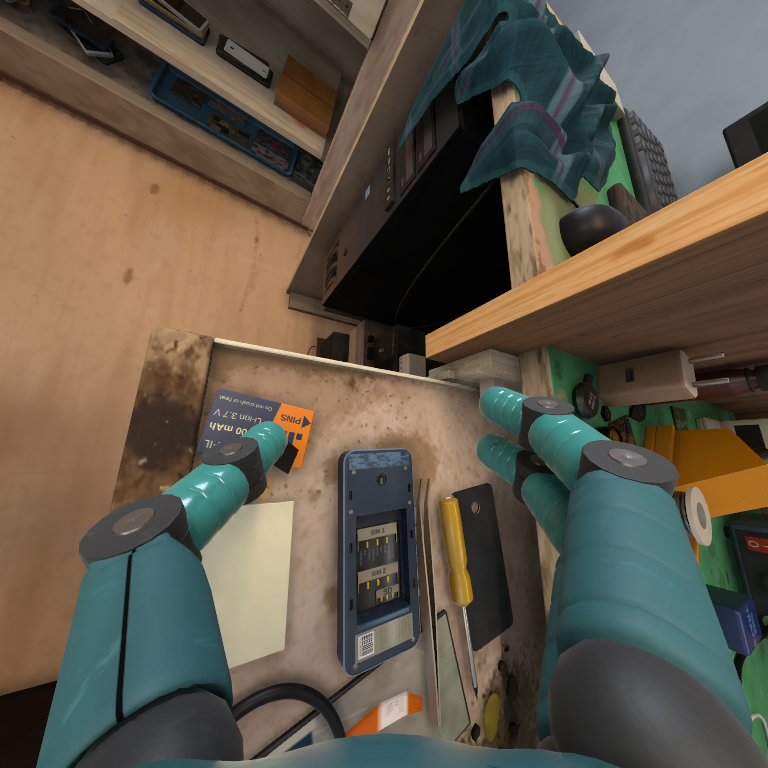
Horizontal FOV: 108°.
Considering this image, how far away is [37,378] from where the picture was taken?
2.282ft

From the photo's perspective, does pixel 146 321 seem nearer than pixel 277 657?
No

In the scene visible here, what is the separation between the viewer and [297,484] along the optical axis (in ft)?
0.530

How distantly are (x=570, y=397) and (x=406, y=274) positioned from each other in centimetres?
54.3

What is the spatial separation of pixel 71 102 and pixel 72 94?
1.23 inches

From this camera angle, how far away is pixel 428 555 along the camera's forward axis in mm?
191

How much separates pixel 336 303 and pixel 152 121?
77.8 cm

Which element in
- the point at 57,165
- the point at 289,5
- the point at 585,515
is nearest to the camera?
the point at 585,515

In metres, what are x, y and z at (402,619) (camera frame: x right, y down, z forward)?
(0.011, 0.139, 0.165)

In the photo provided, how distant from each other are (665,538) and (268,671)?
180 mm

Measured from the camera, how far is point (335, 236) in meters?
0.786

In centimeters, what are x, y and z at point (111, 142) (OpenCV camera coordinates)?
(-85.5, -75.8, 87.6)

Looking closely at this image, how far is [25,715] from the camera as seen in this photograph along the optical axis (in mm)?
538

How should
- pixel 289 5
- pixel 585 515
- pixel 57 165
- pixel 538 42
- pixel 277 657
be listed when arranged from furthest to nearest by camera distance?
pixel 289 5 → pixel 57 165 → pixel 538 42 → pixel 277 657 → pixel 585 515

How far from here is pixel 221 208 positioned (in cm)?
101.1

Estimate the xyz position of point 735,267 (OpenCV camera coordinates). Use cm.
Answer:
(14.5, -4.8, 11.5)

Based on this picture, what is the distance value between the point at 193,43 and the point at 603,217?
113.2cm

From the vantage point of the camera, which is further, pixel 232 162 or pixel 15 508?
pixel 232 162

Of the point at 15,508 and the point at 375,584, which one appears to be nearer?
the point at 375,584

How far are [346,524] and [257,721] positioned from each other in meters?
0.092

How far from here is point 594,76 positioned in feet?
1.022

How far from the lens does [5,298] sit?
69.4cm

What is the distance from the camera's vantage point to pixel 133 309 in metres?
0.822
